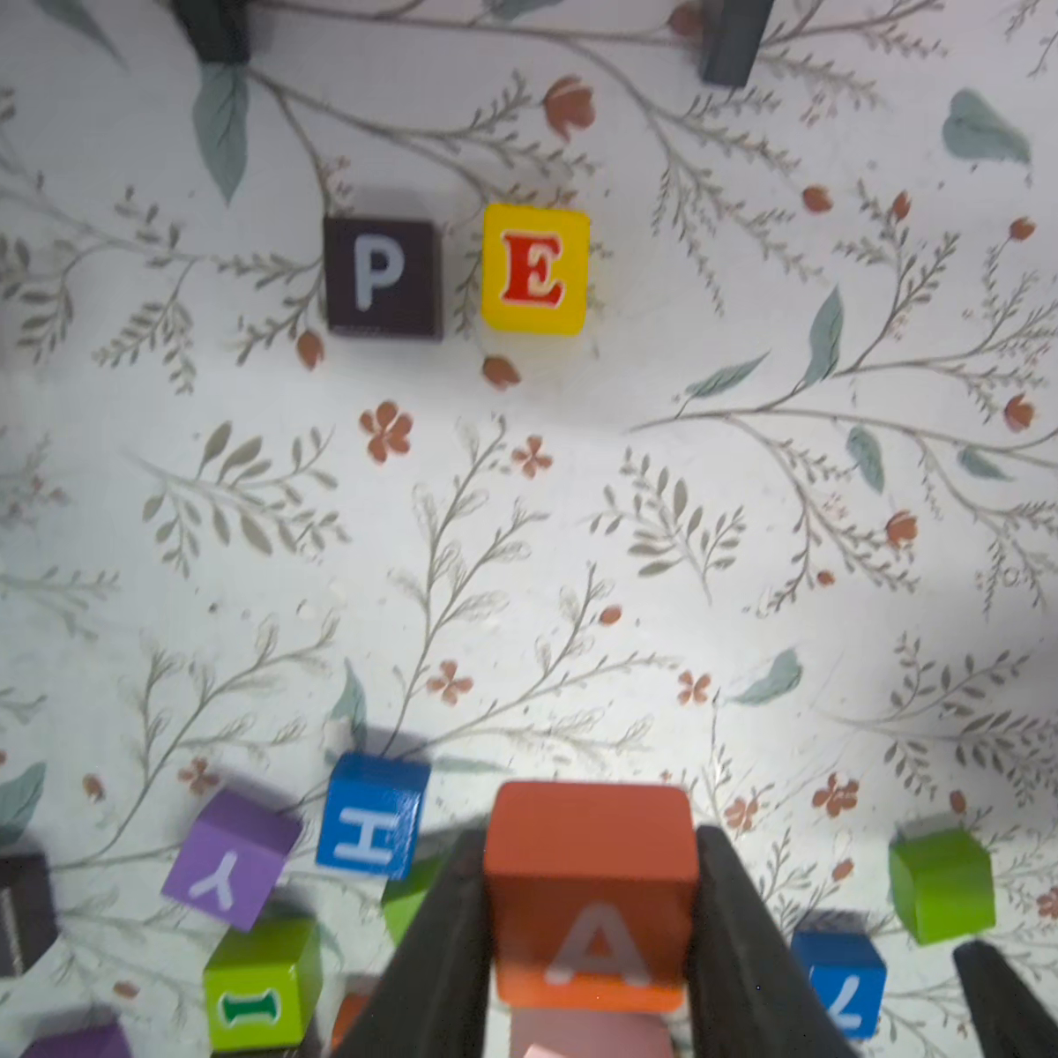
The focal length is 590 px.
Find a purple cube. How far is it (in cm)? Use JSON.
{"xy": [237, 846], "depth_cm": 18.7}
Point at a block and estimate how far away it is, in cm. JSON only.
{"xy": [590, 861], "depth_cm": 8.2}
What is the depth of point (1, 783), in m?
0.190
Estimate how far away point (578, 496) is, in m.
0.193
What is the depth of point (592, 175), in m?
0.181
